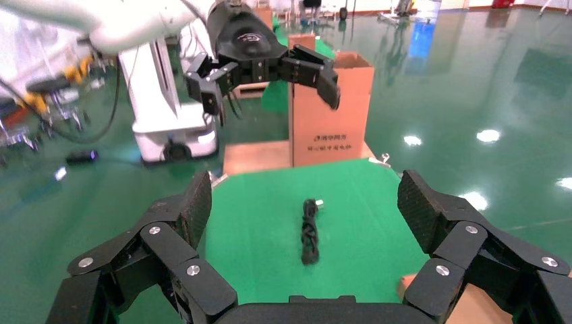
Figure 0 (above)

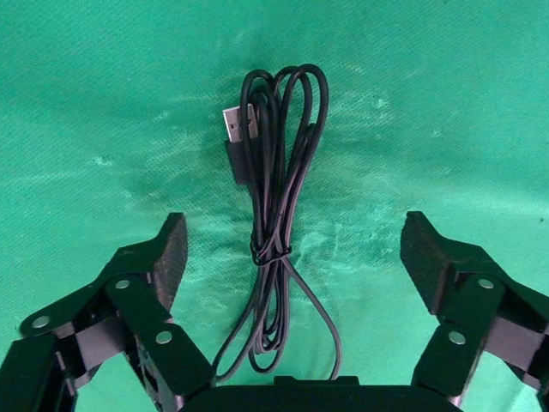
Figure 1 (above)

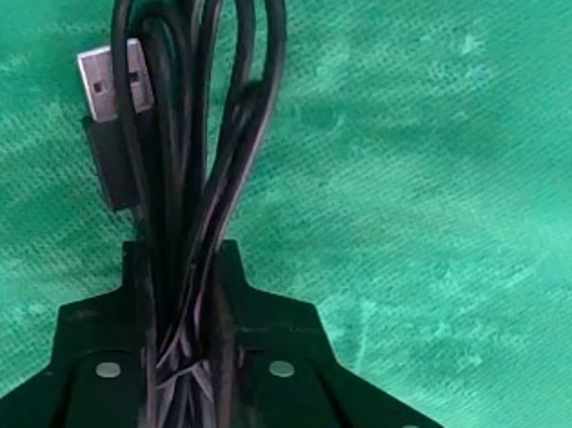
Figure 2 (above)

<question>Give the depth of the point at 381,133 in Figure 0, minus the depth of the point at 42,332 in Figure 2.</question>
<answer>7 feet</answer>
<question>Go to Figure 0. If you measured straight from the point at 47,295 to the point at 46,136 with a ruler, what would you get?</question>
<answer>6 feet</answer>
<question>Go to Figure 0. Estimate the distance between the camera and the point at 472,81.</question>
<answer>10 feet</answer>
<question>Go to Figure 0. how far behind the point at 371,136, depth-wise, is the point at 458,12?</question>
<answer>12 feet</answer>
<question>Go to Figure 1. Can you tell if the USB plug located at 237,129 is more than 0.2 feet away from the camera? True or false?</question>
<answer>True</answer>
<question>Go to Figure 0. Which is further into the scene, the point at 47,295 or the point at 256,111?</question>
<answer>The point at 256,111</answer>
